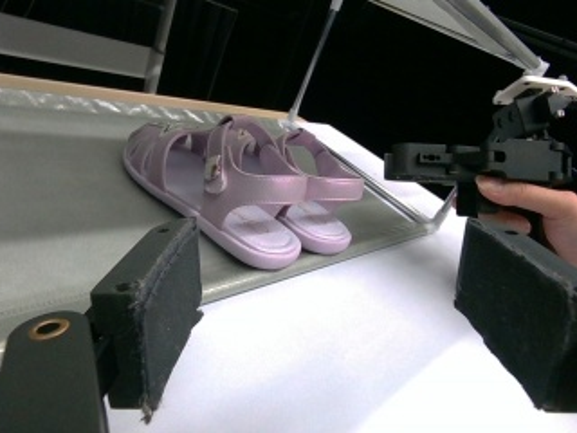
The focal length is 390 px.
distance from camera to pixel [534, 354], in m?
The camera is 0.074 metres from pixel [534, 354].
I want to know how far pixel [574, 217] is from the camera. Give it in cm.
The depth is 27.3 centimetres.
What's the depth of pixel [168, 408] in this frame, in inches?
Roughly 6.5 inches from the viewpoint.
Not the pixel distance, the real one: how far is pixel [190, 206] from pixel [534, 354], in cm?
My estimate is 22.9 centimetres.
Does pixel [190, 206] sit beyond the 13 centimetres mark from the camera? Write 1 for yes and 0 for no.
1
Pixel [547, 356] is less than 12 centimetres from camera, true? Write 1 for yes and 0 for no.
1
